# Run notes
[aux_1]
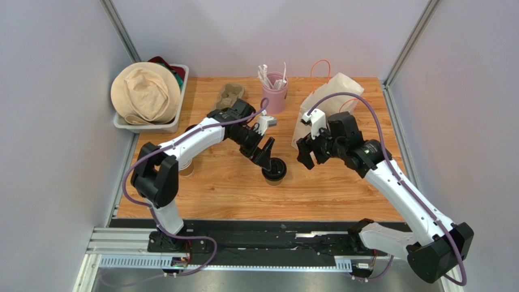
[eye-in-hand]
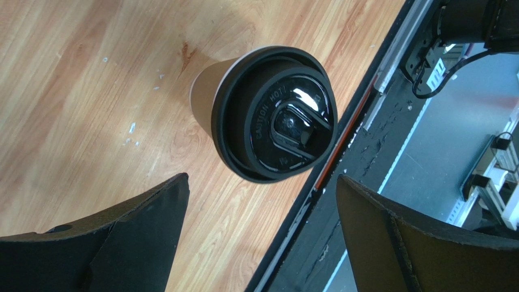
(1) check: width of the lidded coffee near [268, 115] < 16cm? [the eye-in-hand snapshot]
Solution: Yes.
